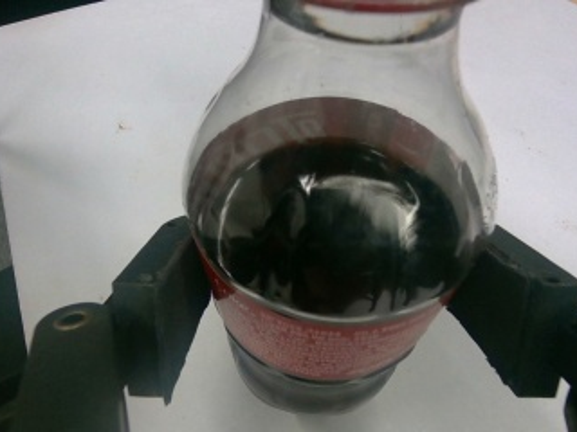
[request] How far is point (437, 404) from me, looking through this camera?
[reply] 6.6 inches
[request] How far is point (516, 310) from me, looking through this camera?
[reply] 2.9 inches
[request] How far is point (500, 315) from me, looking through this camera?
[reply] 3.1 inches
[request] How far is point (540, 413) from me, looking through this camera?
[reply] 6.4 inches
